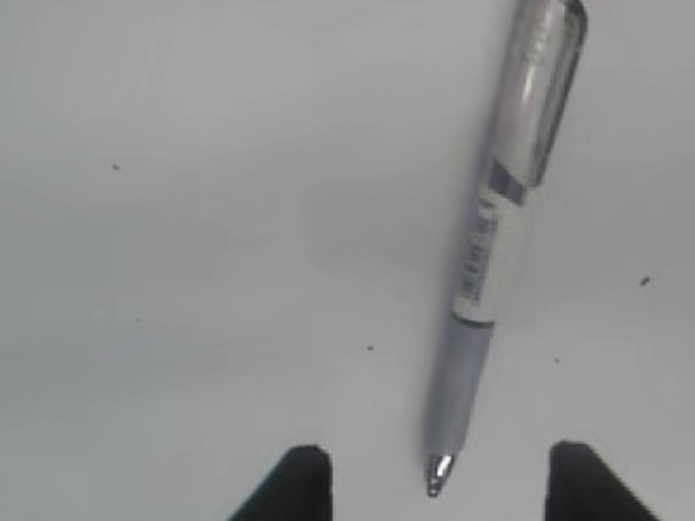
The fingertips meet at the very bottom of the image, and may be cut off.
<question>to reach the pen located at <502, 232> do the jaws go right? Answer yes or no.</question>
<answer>yes</answer>
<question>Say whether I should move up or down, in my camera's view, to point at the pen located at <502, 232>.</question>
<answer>up</answer>
